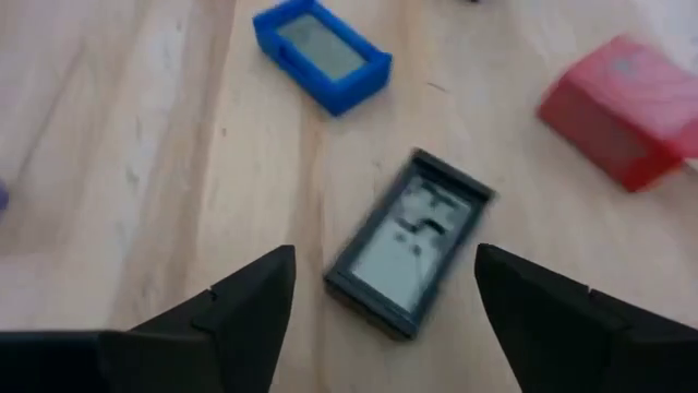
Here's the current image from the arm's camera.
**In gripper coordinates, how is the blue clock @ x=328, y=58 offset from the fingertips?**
Move the gripper 20 mm to the left, 59 mm up and 76 mm forward.

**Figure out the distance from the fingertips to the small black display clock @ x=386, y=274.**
9 mm away.

